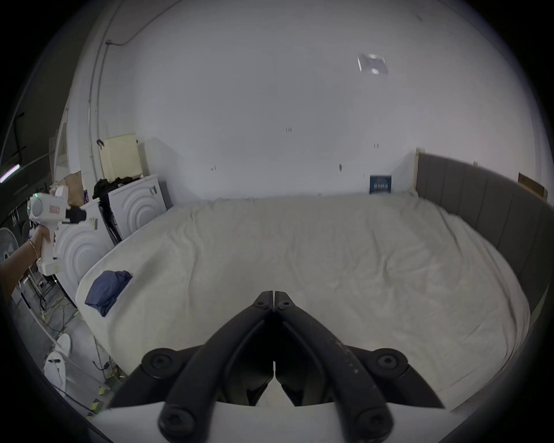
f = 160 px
### Would you say the point at [323, 219] is behind the point at [208, 272], depth-wise, from the camera's view?
Yep

### What's the distance between the point at [190, 272] and the point at [208, 272]? Roughly is fine.
7 cm

### Tell me how far into the scene the point at [181, 294] sits, measured from the camera. Roughly is fine.
39 cm

